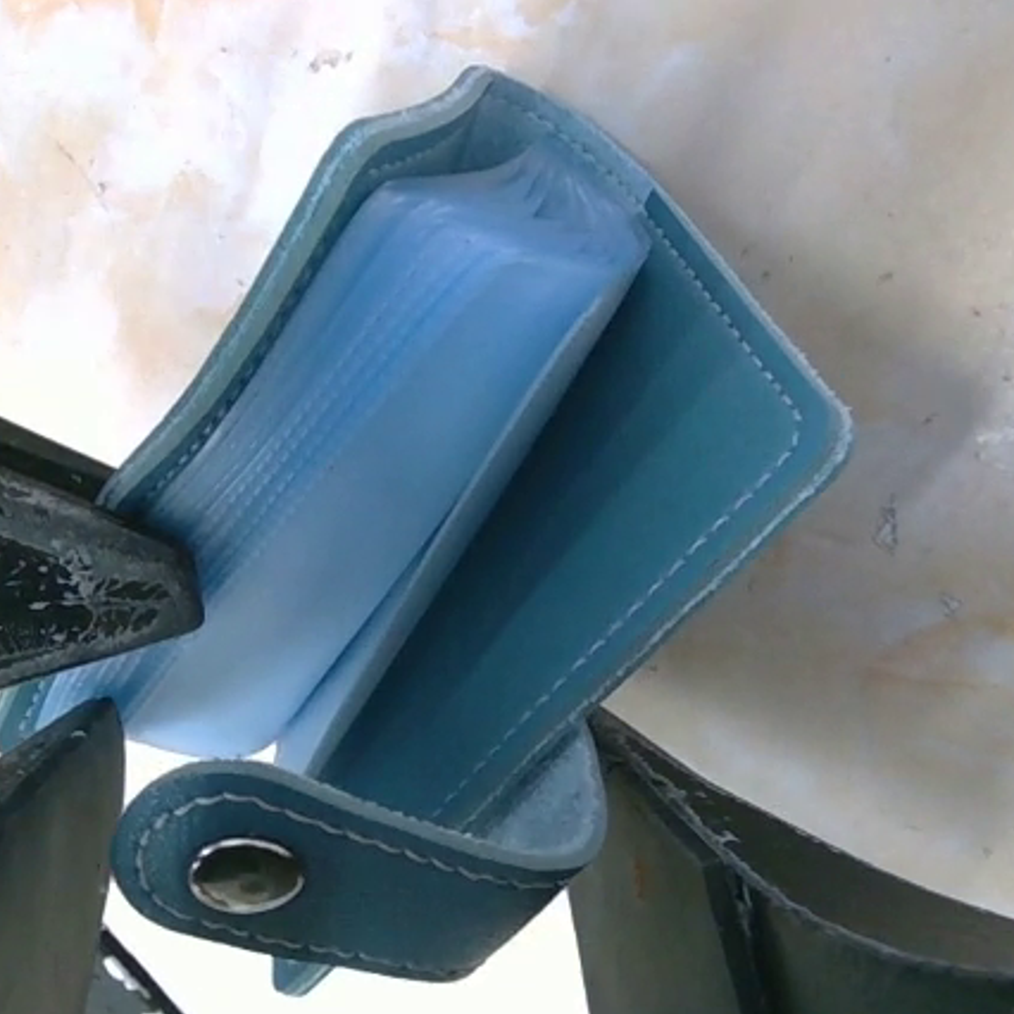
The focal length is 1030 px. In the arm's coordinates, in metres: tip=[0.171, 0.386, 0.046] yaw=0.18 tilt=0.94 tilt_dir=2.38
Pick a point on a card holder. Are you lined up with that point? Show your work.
Card holder: at (501, 427)
Spot straight below the gripper: (337, 717)
Offset right in the image: about 0.036 m
Offset up in the image: about 0.042 m
Image right, in the arm's axes = (cos(yaw), sin(yaw)) = (cos(0.18), sin(0.18)) = (0.984, 0.179)
Image up, in the arm's axes = (-sin(yaw), cos(yaw)) = (-0.179, 0.984)
Move = offset right * image right + offset up * image up = 0.036 * (0.984, 0.179) + 0.042 * (-0.179, 0.984) = (0.028, 0.048) m
Target = tip + move = (0.171, 0.386) + (0.028, 0.048) = (0.199, 0.434) m
Distance to move = sqrt(0.028^2 + 0.048^2) = 0.056 m
Lined up (within 0.02 m)? 0.056 >= 0.02, so no
